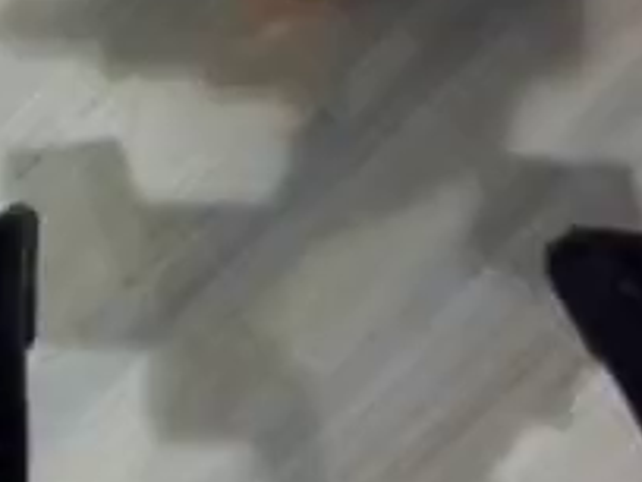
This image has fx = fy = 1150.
Judge whether the surface at (539, 344) lies more than 50 cm away from the camera. (yes/no) Answer: no
Give an estimate of the distance between the surface at (539, 344) and the surface at (143, 250). Answer: About 12.2 cm, straight-line.
Find the distance between the surface at (476, 338) and the surface at (558, 137). Answer: Approximately 6.5 cm.
The surface at (558, 137) is how far from the camera? Answer: The surface at (558, 137) sits about 36.8 cm away.
How long would a straight line from the surface at (215, 137) to the surface at (212, 414) be? Answer: ~8.6 cm
depth of the surface at (212, 414) Answer: It's roughly 36.4 cm from the lens.
What's the distance to the surface at (489, 231) from the camera position? Answer: 36.8 cm from the camera.
Is the gap between the camera and the surface at (143, 250) smaller than 70 cm? (yes/no) Answer: yes
